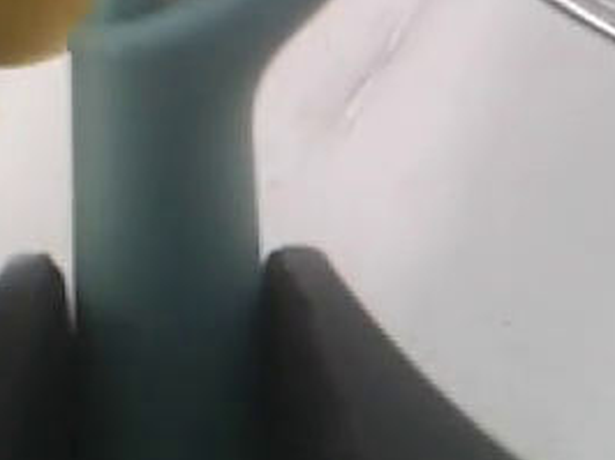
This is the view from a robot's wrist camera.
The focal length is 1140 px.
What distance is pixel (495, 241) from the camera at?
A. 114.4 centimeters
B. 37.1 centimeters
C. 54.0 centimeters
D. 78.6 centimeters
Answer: B
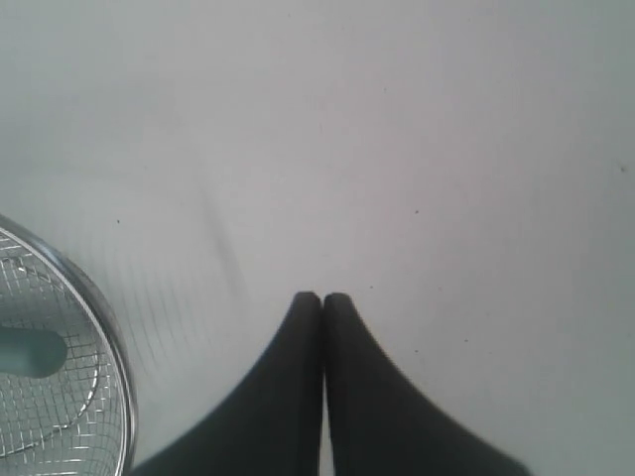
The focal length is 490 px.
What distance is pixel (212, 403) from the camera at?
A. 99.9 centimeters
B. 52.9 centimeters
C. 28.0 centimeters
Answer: C
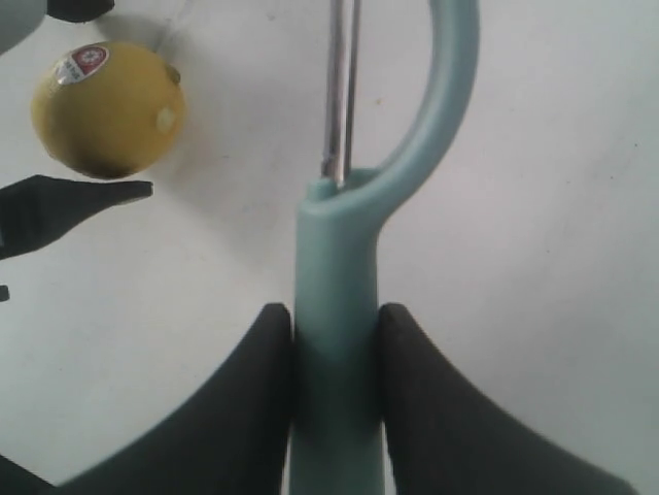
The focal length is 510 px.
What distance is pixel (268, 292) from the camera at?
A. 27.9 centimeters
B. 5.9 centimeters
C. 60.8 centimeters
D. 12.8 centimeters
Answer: A
